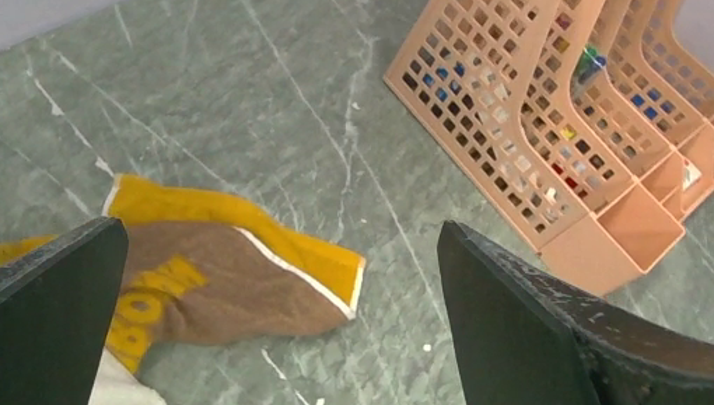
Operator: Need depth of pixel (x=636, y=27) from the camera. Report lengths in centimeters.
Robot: 66.5cm
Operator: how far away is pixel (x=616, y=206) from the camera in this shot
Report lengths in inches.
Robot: 24.0in
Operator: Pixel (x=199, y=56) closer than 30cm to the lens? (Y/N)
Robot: N
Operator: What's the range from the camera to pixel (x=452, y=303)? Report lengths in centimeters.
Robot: 14.2cm
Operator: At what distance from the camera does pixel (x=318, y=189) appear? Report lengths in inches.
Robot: 23.4in
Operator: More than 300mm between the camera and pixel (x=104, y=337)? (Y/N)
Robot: N
